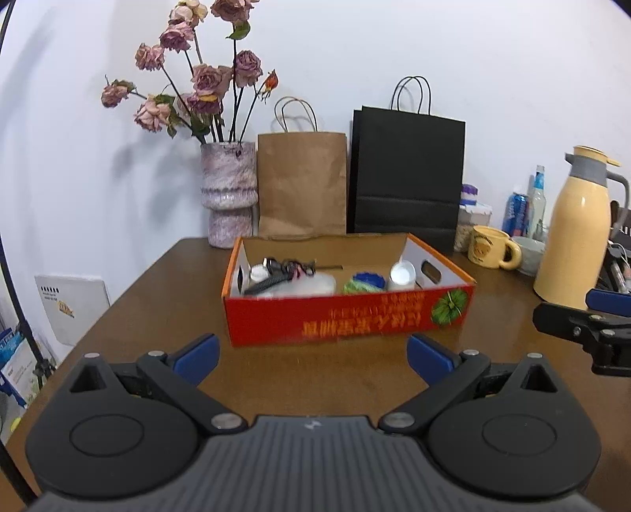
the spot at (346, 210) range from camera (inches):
26.7
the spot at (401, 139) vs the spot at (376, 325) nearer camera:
spot at (376, 325)
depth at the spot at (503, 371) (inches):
3.2
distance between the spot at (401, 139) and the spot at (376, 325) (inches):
16.8
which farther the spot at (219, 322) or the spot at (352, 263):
spot at (352, 263)
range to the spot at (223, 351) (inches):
13.0
